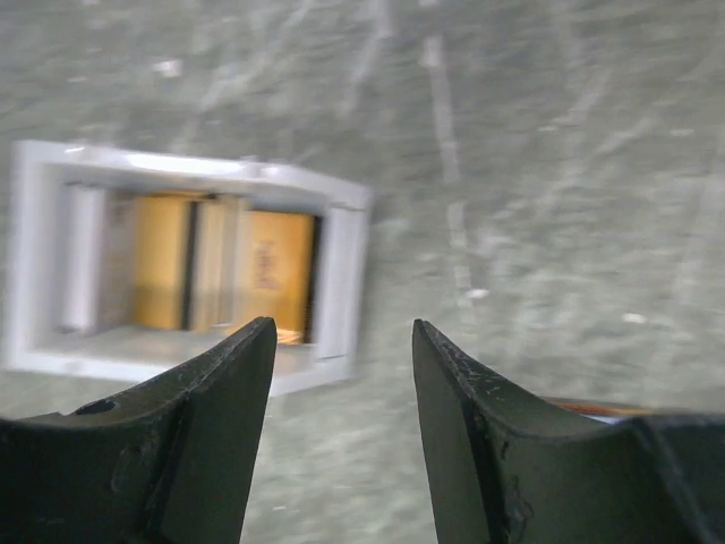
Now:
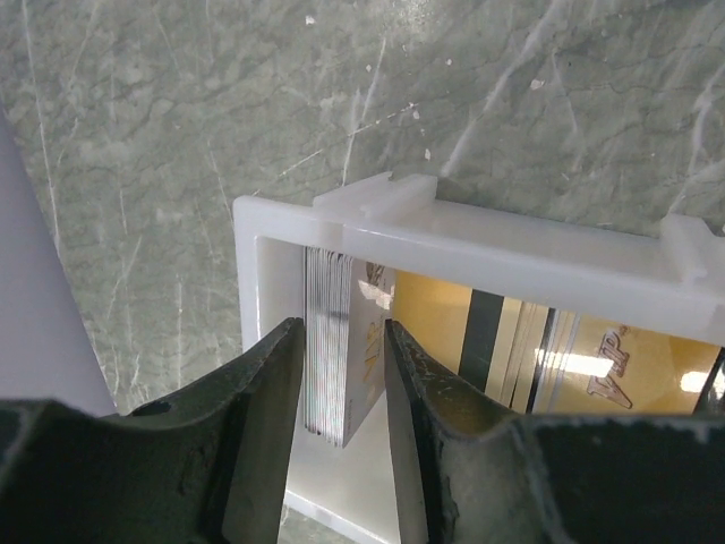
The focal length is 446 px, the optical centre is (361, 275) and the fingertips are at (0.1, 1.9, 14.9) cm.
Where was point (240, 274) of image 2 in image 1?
[22, 210]
